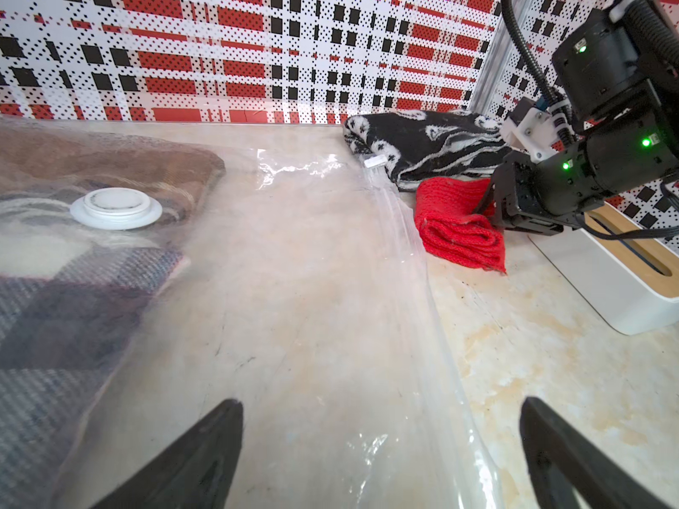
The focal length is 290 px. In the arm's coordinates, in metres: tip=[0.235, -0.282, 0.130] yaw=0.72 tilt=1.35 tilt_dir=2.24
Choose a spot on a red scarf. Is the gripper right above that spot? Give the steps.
Red scarf: pixel (456, 229)
Where the gripper would land: (334, 504)
Gap right in the picture: about 0.113 m
Gap up in the picture: about 0.235 m
Picture right, in the arm's axes = (cos(yaw), sin(yaw)) = (cos(0.72), sin(0.72)) = (0.752, 0.659)
Picture up, in the arm's axes = (-sin(yaw), cos(yaw)) = (-0.659, 0.752)
Move = gap right * picture right + gap up * picture up = 0.113 * (0.752, 0.659) + 0.235 * (-0.659, 0.752) = (-0.070, 0.251) m
New position = tip + move = (0.235, -0.282) + (-0.070, 0.251) = (0.165, -0.031) m
Distance to move = sqrt((-0.070)^2 + 0.251^2) = 0.261 m
Lined up (within 0.02 m)? 0.261 >= 0.02, so no
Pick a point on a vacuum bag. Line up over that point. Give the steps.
Vacuum bag: pixel (319, 308)
Where the gripper would land: (334, 504)
Gap right in the picture: about -0.029 m
Gap up in the picture: about 0.132 m
Picture right, in the arm's axes = (cos(yaw), sin(yaw)) = (cos(0.72), sin(0.72)) = (0.752, 0.659)
Picture up, in the arm's axes = (-sin(yaw), cos(yaw)) = (-0.659, 0.752)
Move = gap right * picture right + gap up * picture up = -0.029 * (0.752, 0.659) + 0.132 * (-0.659, 0.752) = (-0.109, 0.080) m
New position = tip + move = (0.235, -0.282) + (-0.109, 0.080) = (0.126, -0.202) m
Distance to move = sqrt((-0.109)^2 + 0.080^2) = 0.135 m
Lined up before the move (within 0.02 m)? 0.135 >= 0.02, so no
